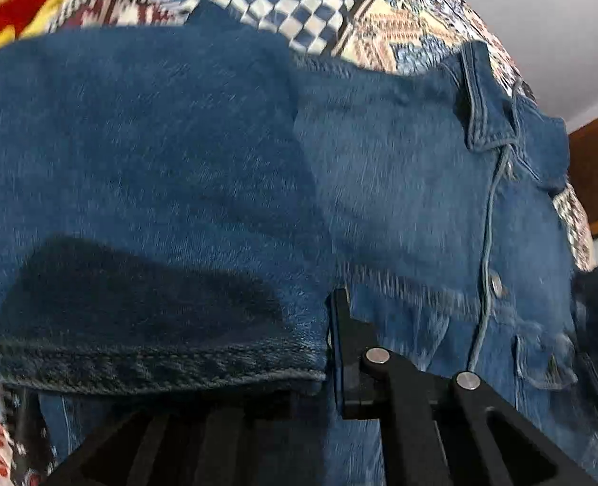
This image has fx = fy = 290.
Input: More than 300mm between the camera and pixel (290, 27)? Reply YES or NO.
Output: NO
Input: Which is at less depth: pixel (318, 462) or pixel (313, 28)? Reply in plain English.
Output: Of pixel (318, 462) and pixel (313, 28), the lower depth value goes to pixel (318, 462).
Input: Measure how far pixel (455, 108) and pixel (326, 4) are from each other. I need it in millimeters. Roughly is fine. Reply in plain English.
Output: The Euclidean distance from pixel (455, 108) to pixel (326, 4) measures 137mm.
